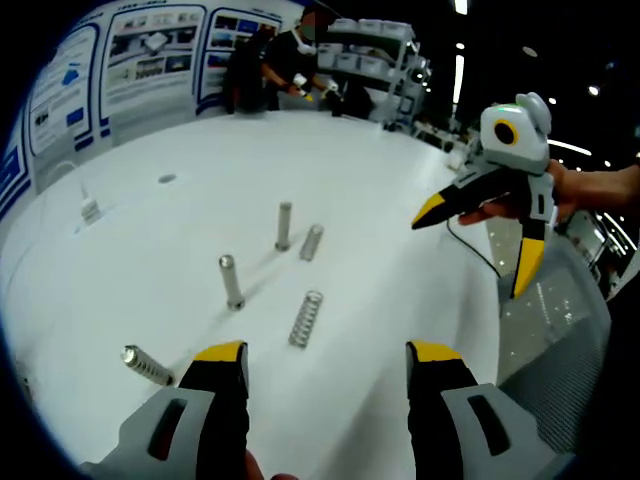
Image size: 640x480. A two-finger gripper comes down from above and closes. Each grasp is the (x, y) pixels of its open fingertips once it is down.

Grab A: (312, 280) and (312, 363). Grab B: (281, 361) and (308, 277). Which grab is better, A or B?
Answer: A

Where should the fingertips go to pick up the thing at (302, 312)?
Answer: [[292, 364], [316, 279]]

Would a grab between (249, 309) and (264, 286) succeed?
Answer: No

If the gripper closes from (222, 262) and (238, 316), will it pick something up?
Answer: Yes

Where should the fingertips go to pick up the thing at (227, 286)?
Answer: [[223, 296], [238, 275]]

